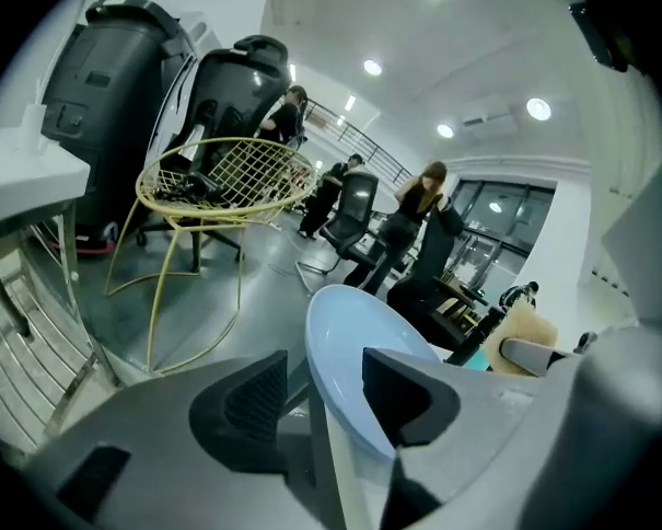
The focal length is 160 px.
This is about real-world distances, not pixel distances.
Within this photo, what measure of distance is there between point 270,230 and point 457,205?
545.7cm

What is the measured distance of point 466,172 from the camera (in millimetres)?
3954

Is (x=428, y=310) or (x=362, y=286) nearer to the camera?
(x=428, y=310)

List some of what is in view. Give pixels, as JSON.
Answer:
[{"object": "sponge", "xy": [523, 323]}, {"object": "yellow wire chair", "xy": [225, 183]}, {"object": "plate", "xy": [358, 336]}]

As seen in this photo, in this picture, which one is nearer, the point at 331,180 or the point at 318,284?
the point at 318,284

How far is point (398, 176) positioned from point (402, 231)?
5.183 meters

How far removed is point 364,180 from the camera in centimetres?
106.0

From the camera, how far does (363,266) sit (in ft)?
4.496

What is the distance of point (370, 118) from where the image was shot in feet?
14.177

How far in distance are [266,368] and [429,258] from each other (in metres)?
1.058

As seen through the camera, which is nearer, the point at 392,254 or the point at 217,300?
the point at 217,300

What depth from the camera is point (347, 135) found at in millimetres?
4514

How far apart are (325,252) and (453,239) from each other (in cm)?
184.6

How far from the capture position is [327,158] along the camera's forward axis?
15.618 ft

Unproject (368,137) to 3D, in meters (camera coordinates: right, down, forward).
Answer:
(1.217, -4.137, 4.552)

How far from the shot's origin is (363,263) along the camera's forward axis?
52.14 inches

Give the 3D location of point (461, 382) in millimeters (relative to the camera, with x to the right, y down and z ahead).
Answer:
(49, 43, 44)

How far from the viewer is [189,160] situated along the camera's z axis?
0.489 meters
